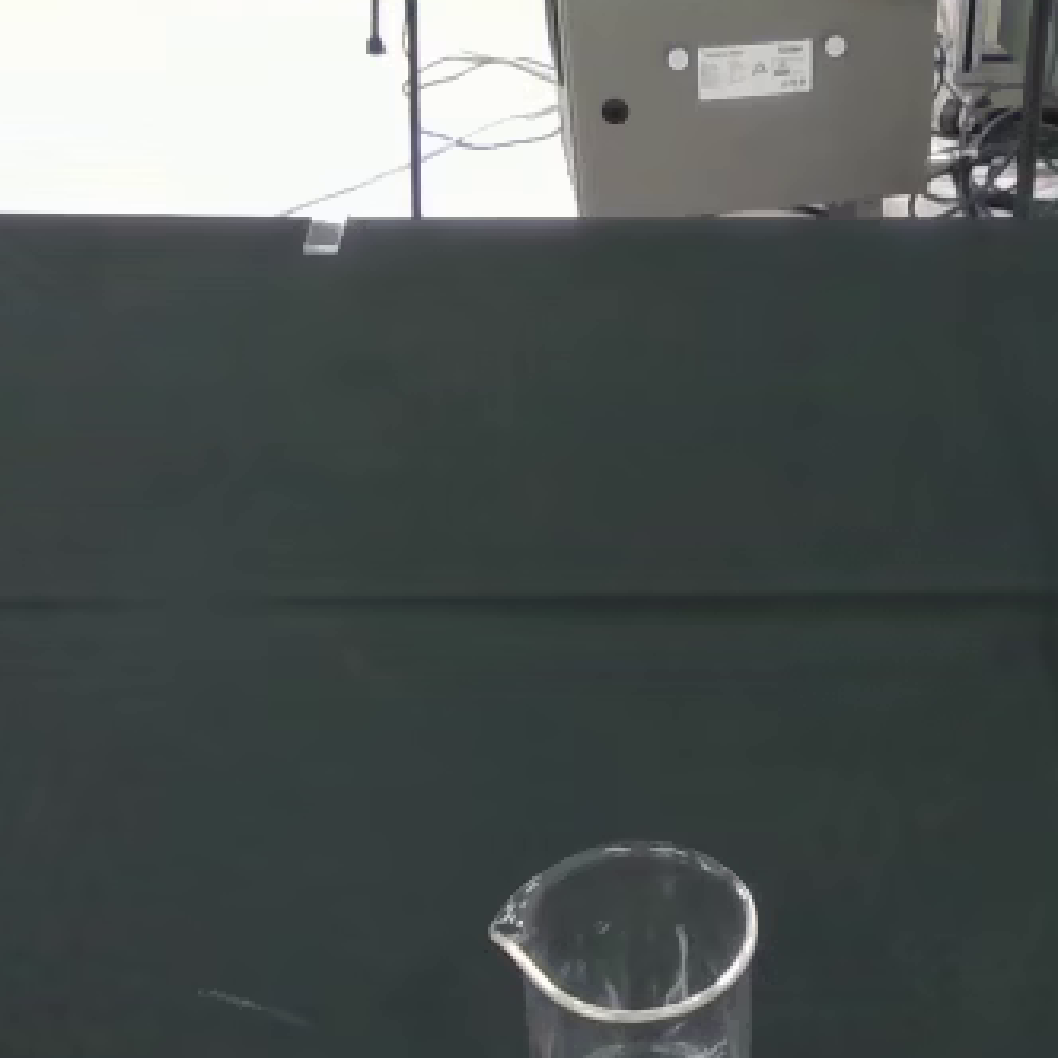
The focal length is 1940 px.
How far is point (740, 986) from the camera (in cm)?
54.2
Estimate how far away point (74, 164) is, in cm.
253.1
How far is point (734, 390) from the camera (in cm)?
92.5
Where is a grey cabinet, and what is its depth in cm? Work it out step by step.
Location: (750, 58)
Opposite edges: (559, 65), (932, 65)
Size in the image = 932 - 559 = 373 px
True size ≈ 43.1 cm
Depth = focal length × true size / size in the image = 1940 × 43.1 / 373 = 224.2 cm
